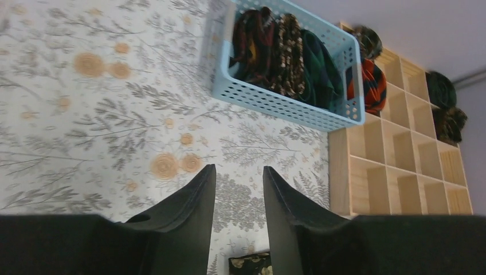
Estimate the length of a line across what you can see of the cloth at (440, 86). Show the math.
True size ≈ 11.0 cm
Opposite edges: (438, 72), (445, 108)
Size in the image = √((445 - 438)² + (108 - 72)²) = 37 px
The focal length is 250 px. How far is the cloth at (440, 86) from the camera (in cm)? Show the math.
Depth = focal length · true size / size in the image = 250 · 11.0 / 37 = 74.3 cm
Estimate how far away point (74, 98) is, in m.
0.332
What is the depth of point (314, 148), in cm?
50.6
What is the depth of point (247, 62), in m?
0.443
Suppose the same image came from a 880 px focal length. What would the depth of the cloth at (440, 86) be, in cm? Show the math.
Depth = focal length · true size / size in the image = 880 · 11.0 / 37 = 261.6 cm
